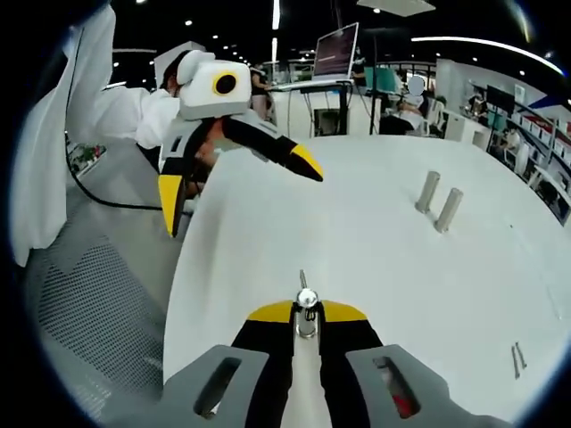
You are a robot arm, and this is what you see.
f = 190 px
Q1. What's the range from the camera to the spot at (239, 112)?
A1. 7.4 in or so.

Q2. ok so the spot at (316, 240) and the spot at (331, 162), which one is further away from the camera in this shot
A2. The spot at (331, 162) is further.

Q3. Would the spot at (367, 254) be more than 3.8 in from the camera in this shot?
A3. yes

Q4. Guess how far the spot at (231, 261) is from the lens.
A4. It's about 8.1 in away.

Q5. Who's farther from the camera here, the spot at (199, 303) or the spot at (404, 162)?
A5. Probably the spot at (404, 162).

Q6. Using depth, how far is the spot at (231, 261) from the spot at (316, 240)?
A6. Best guess: 4.1 in.

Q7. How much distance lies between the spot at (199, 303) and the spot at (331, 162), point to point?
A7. 13.7 in

